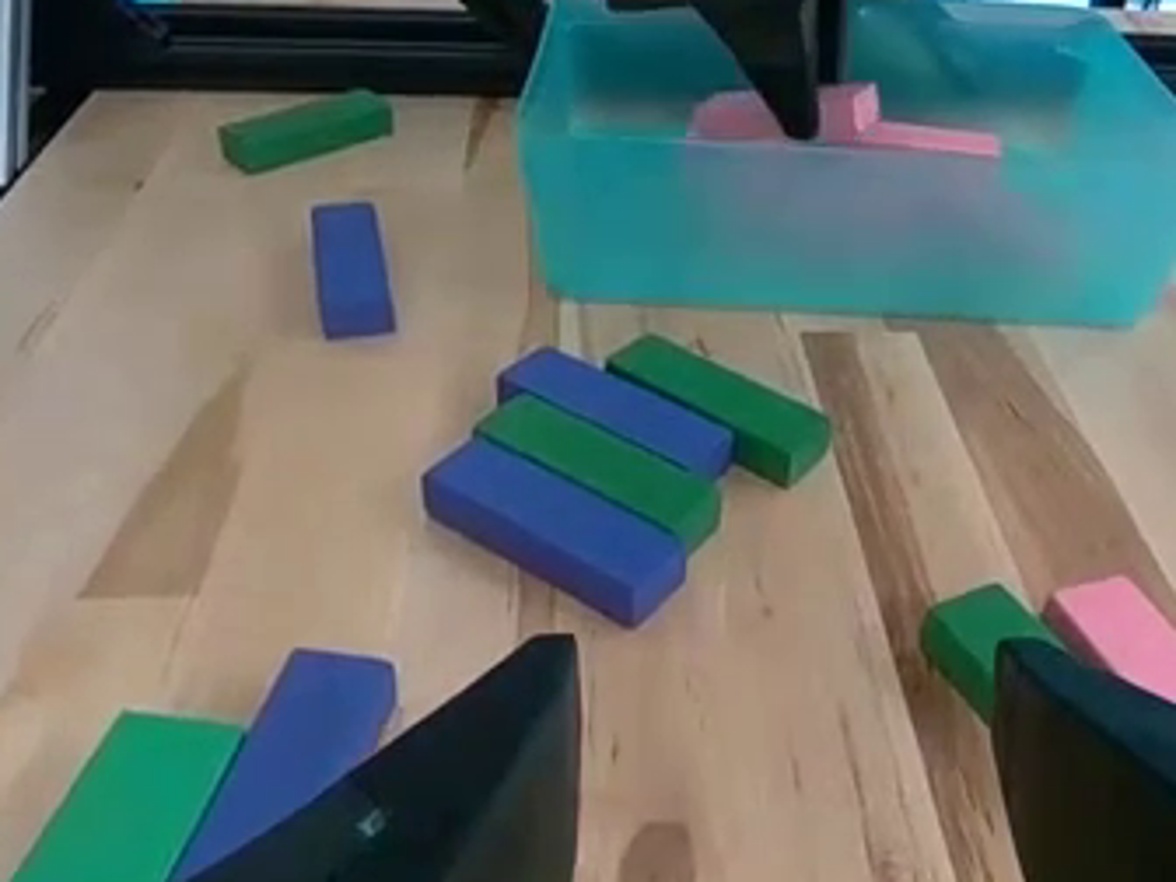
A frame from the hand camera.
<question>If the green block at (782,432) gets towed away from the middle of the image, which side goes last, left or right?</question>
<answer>Left</answer>
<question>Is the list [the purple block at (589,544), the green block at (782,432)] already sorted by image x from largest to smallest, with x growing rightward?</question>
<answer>No</answer>
